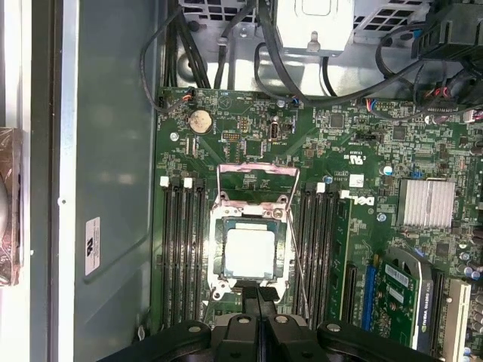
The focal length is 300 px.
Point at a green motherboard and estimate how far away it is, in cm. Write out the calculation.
Position in the image: (352, 157)
Edges: (154, 208), (473, 227)
Apparent size = √((473 - 154)² + (227 - 208)²) = 320 px
True size ≈ 30.0 cm
Depth = focal length × true size / apparent size = 300 × 30.0 / 320 = 28.1 cm
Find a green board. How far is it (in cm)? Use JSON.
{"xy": [341, 142], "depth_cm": 27.3}
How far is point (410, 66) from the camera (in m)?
0.25
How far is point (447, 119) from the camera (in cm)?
26.9
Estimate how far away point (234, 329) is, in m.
0.10
